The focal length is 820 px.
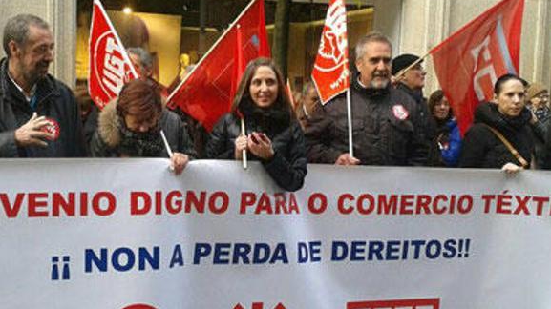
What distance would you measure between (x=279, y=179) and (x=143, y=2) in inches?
215

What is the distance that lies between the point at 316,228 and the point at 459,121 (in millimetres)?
1913

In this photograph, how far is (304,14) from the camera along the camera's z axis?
32.5 feet

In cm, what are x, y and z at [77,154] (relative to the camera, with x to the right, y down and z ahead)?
(-101, 0, 416)

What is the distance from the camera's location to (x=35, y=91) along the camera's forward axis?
3.91 meters

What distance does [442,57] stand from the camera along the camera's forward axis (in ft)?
19.1

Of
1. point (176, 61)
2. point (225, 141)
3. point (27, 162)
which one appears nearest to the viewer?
point (27, 162)

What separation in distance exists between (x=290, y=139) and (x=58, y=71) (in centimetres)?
423

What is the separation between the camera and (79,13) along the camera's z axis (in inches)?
341

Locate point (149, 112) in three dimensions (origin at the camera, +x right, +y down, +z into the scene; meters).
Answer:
(-0.61, -0.21, 3.97)

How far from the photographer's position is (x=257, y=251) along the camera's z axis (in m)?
4.29

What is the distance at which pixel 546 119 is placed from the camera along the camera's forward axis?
7.43 m

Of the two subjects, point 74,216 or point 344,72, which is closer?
point 74,216

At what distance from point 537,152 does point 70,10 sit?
4575mm

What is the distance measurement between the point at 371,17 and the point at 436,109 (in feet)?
11.9

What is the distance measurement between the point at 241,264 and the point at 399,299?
102 cm

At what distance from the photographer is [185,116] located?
5609mm

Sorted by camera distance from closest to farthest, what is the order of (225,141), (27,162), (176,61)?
(27,162) → (225,141) → (176,61)

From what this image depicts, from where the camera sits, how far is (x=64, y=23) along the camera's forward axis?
7891mm

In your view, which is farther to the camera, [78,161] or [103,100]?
[103,100]

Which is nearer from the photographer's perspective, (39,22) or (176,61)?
(39,22)

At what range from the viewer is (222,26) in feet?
31.3

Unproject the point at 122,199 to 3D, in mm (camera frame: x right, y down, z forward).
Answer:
(-731, 217, 3891)
